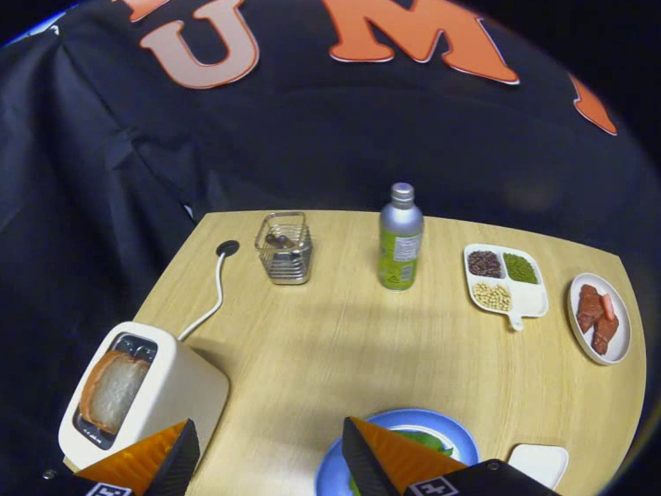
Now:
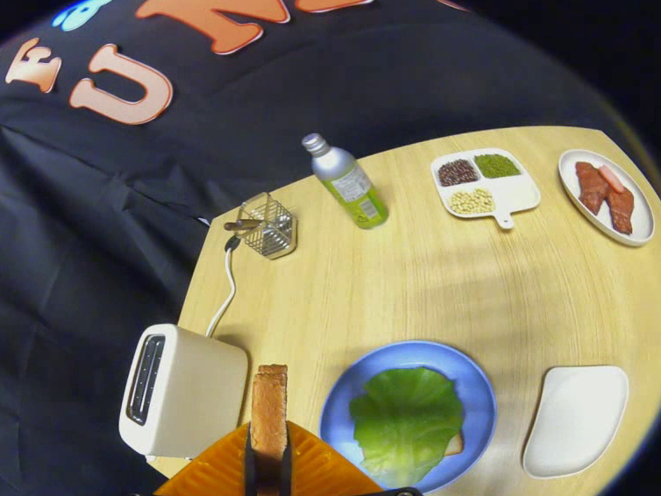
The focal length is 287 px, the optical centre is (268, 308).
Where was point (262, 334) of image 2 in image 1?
[250, 363]
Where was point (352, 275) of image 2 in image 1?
[366, 329]
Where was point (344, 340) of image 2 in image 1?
[347, 393]
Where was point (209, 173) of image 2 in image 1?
[219, 163]
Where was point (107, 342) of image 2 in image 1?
[39, 307]
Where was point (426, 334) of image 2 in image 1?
[429, 403]
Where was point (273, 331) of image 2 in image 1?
[264, 363]
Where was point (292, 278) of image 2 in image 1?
[297, 312]
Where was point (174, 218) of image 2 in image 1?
[161, 197]
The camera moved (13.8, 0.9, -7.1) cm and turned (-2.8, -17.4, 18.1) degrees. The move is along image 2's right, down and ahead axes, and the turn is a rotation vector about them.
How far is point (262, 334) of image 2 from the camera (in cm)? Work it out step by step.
Match in image 1: (250, 363)
Lens distortion: too large to triangulate
Estimated depth: about 49.9 cm
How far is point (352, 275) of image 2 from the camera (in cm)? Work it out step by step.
Match in image 1: (366, 329)
Lens distortion: small
Corrected for the turn = (366, 329) rotated by (2.8, 17.4, -18.1) degrees = (477, 265)
Shift in x = 477 - 352 = 125 px
Pixels from centre = 477 - 268 = 209 px
Depth = (focal length * move right - pixels from centre * move ahead) / shift = (287 * 13.8 - 209 * (-7.1)) / 125 = (3960.6 - (-1483.9)) / 125 = 5444.5 / 125 = 43.6 cm
